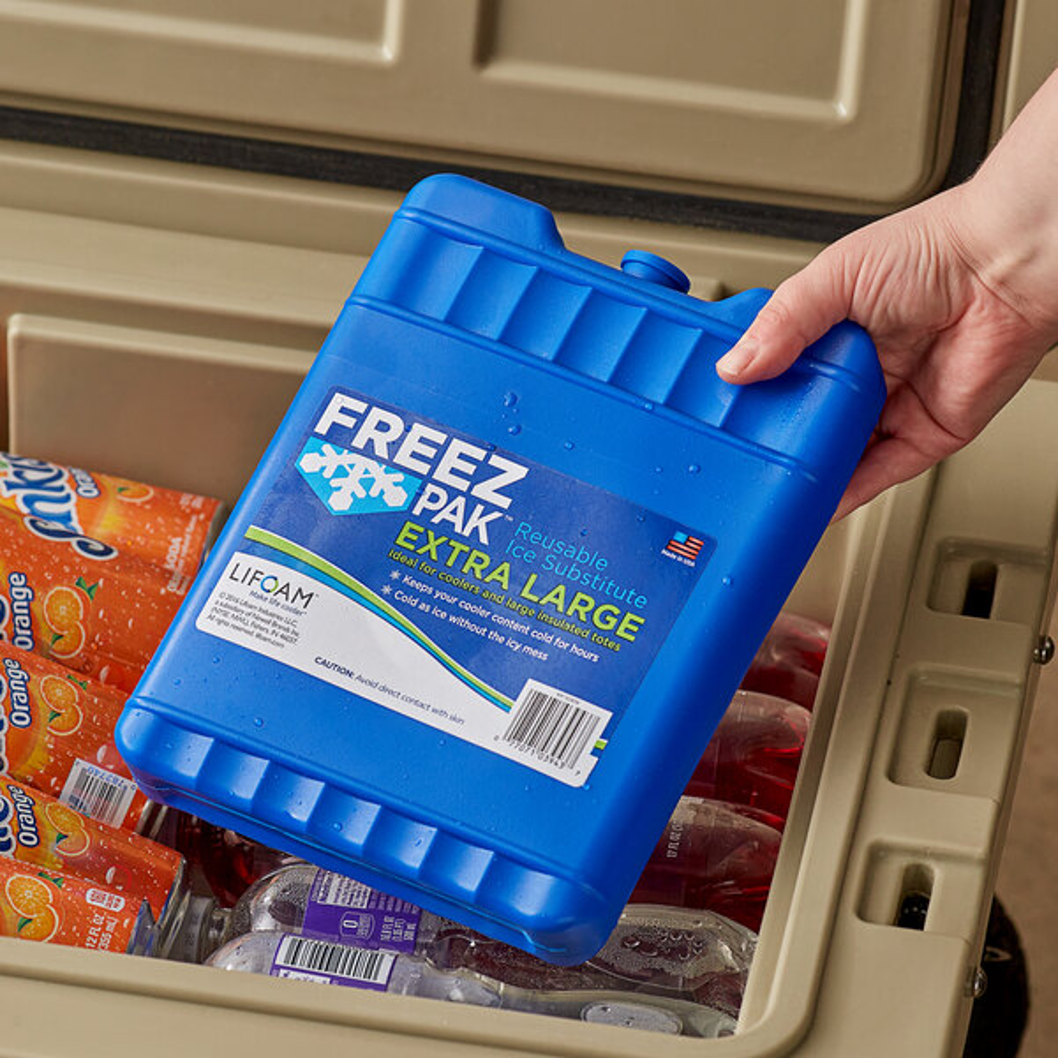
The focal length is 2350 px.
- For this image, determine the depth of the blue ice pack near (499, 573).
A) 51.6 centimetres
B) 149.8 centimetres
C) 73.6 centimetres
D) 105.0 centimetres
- D
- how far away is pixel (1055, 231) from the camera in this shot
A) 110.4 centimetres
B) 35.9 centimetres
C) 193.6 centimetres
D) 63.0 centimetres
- A
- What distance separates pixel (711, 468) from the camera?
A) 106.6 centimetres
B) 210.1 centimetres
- A
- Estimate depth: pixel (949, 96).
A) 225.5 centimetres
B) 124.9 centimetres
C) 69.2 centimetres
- B
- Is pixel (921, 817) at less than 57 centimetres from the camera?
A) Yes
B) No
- B
